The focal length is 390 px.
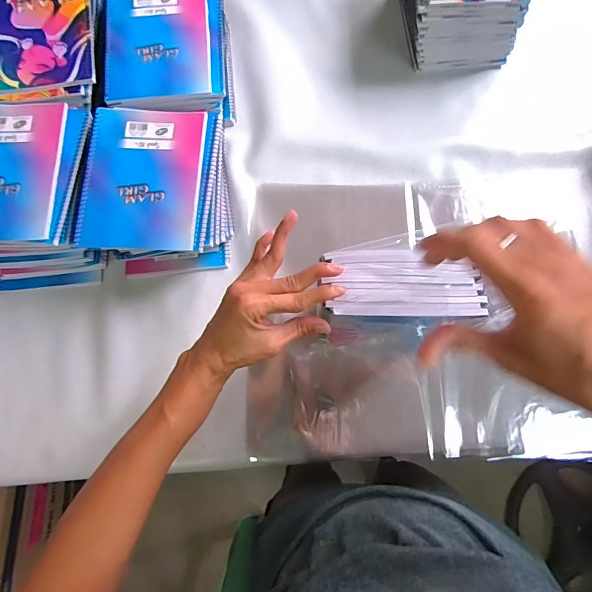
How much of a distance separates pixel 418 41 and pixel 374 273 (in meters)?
0.46

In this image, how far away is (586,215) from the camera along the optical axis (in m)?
0.57

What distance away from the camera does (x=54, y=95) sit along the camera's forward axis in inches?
21.78

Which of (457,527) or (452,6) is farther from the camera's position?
(452,6)

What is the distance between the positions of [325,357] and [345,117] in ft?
1.29

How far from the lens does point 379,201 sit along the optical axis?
1.959ft

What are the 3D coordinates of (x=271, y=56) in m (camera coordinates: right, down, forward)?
(-0.041, -0.417, 0.650)

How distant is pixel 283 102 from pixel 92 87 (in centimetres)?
28.4

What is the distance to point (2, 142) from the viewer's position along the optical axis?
53.6 cm

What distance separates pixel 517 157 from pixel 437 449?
1.530 feet

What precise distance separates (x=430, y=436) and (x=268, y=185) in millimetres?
434

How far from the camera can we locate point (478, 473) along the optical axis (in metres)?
1.40

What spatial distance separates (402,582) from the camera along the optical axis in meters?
0.29

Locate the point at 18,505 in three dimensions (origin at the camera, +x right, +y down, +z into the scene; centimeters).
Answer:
(-64.1, 48.1, 98.7)

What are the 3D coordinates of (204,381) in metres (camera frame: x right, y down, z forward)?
(-0.079, 0.073, 0.354)

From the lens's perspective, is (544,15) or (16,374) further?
(544,15)

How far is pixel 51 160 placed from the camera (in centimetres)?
53.4

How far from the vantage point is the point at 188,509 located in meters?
1.31

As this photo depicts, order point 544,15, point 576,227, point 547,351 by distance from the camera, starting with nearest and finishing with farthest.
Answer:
point 547,351 < point 576,227 < point 544,15

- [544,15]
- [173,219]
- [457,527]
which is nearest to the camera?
[457,527]

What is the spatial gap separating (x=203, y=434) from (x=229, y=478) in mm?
865

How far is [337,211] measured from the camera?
593mm

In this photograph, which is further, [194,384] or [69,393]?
[69,393]
